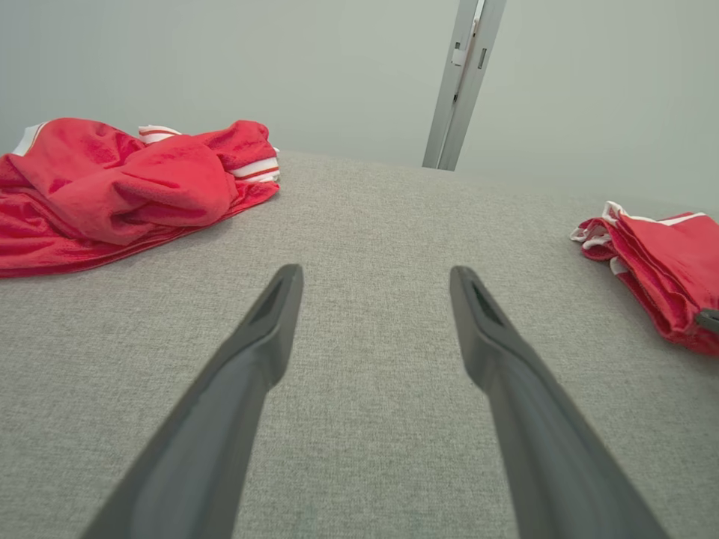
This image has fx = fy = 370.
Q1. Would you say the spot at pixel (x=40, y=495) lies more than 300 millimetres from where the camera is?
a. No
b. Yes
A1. a

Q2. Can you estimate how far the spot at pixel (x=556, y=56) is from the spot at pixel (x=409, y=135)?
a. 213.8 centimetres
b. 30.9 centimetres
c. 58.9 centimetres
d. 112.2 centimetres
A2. b

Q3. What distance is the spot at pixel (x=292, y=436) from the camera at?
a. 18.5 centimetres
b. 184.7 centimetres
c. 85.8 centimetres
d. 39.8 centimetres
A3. a

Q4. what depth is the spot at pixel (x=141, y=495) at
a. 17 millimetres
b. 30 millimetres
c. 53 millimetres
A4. c

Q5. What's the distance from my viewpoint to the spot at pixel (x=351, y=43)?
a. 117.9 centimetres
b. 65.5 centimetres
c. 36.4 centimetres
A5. b

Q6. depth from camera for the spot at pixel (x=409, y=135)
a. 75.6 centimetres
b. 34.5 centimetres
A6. a

